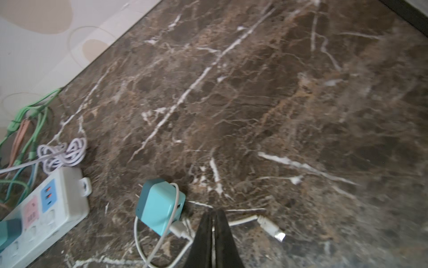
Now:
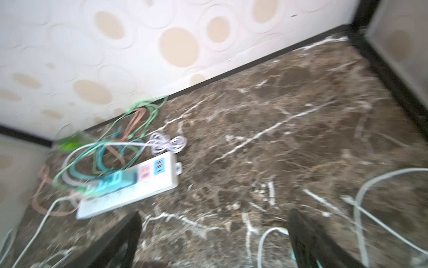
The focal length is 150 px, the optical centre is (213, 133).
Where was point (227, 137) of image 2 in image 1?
[143, 115]
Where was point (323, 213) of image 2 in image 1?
[291, 179]
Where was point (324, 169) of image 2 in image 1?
[279, 112]
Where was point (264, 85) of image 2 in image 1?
[179, 23]
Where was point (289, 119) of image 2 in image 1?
[220, 58]
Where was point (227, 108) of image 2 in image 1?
[137, 74]
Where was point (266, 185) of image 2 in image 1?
[207, 167]
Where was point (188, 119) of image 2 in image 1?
[89, 108]
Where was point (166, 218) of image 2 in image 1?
[83, 267]
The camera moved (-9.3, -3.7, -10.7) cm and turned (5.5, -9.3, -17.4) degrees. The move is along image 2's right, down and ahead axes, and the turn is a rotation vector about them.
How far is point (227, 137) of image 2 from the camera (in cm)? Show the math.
Same point in image 1: (143, 115)
Lens distortion: small
Without the rotation = (143, 115) rotated by (-5.5, 9.3, 17.4) degrees = (177, 115)
Shift in x = 177 - 227 = -50 px
Pixels from centre = 177 - 213 = -36 px
Depth = (focal length * move right - pixels from centre * move ahead) / shift = (150 * (-9.3) - (-36) * (-10.7)) / (-50) = (-1395 - 385.2) / (-50) = -1780.2 / (-50) = 35.6 cm
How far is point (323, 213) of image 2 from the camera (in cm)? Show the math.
Same point in image 1: (291, 179)
Lens distortion: small, but non-square pixels can throw off triangulation
Estimated depth ~ 23.6 cm
